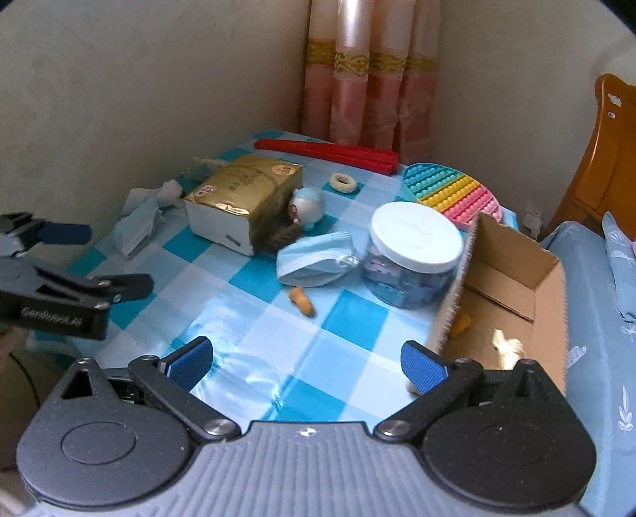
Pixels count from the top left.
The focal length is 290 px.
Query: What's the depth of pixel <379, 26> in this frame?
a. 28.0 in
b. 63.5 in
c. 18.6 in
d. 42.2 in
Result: c
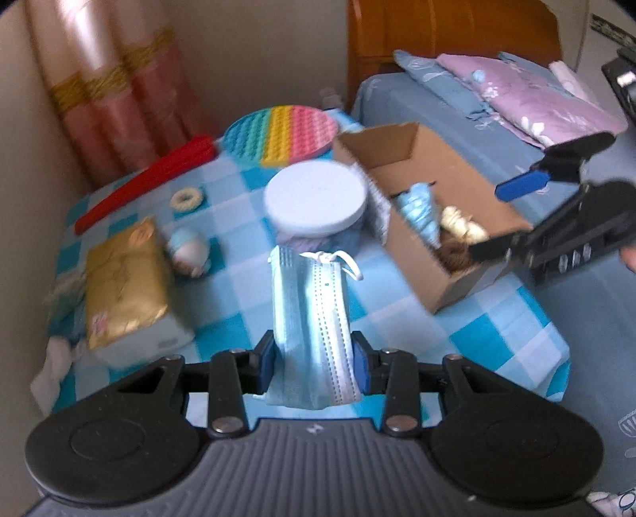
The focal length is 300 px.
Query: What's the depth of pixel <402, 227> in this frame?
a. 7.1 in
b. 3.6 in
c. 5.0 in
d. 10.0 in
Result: d
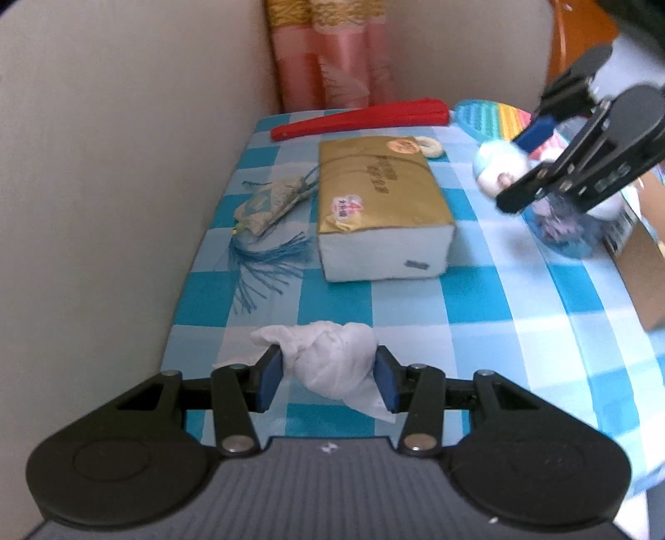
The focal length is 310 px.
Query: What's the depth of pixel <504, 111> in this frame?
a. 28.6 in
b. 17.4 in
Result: b
